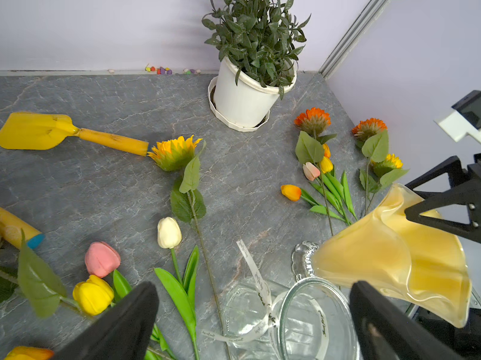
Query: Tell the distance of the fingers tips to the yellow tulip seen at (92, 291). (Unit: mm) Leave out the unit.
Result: 261
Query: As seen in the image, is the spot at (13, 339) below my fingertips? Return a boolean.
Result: true
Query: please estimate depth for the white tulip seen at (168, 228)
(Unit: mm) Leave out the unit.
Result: 312
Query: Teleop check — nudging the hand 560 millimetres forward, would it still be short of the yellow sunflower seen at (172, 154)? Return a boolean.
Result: false
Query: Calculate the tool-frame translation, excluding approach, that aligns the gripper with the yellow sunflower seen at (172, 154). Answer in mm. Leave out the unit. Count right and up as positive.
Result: (-130, -33)
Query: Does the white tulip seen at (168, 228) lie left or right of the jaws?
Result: left
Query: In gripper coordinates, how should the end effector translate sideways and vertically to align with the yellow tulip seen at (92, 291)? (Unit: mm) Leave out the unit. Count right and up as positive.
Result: (-194, -142)
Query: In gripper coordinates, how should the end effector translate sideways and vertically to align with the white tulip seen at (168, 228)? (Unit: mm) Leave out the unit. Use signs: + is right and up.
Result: (-125, -118)
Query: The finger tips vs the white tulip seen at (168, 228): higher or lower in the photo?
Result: lower
